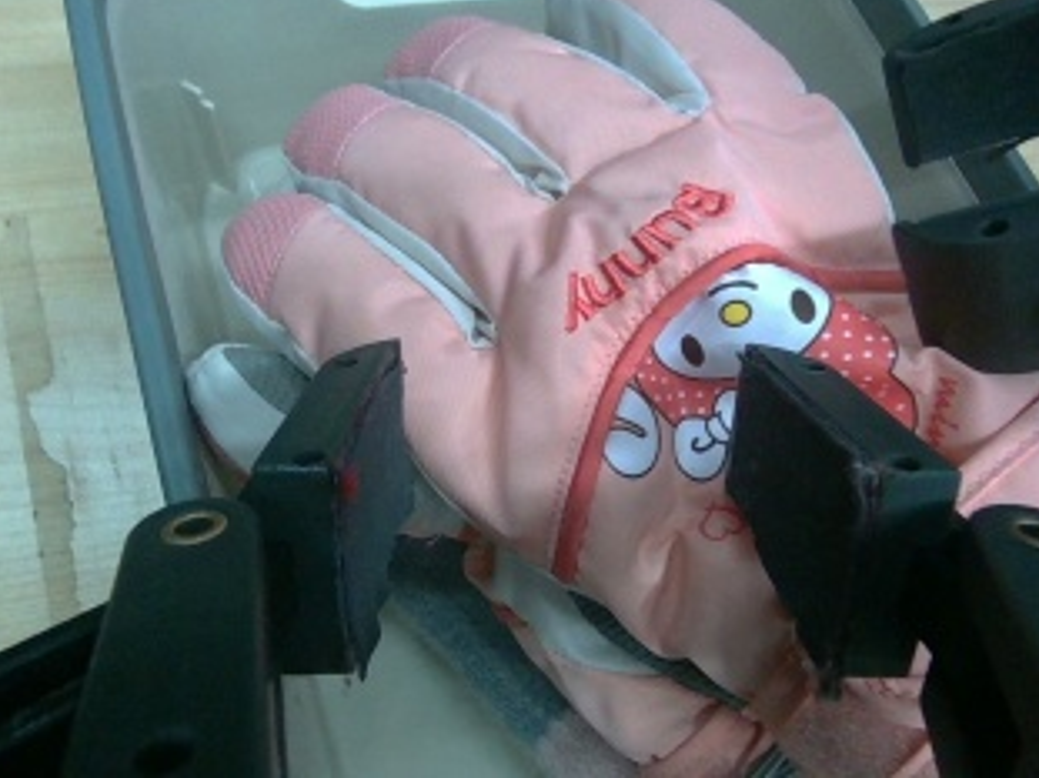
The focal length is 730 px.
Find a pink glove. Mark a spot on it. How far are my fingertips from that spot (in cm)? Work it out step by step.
Where the fingertips would meet: at (570, 419), depth ~ 11.2 cm
Pink glove: at (586, 215), depth ~ 9.8 cm
Ahead = object depth - fingertip depth = 9.8 - 11.2 = -1.4 cm
Right of the fingertips ~ 0.1 cm
Down from the fingertips ~ -2.8 cm
Straight-line distance = sqrt(ahead**2 + right**2 + down**2) = sqrt((-1.4)**2 + 0.1**2 + (-2.8)**2) = 3.1 cm
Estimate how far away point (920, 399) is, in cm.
9.2
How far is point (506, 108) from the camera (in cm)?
11.3
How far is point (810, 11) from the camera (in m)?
0.202
